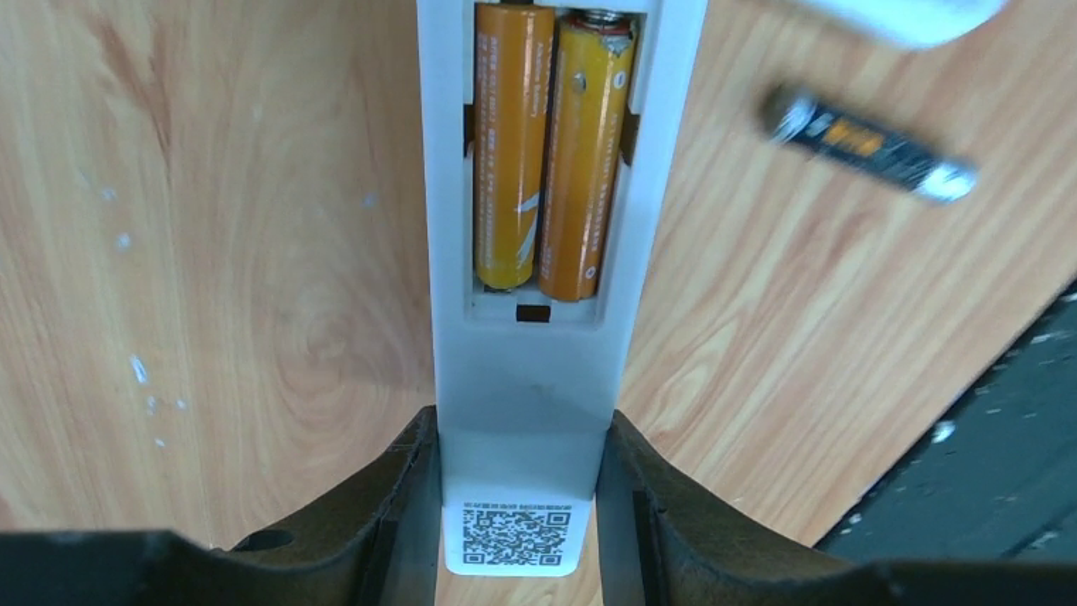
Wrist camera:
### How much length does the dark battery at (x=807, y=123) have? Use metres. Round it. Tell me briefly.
Maybe 0.04 m.

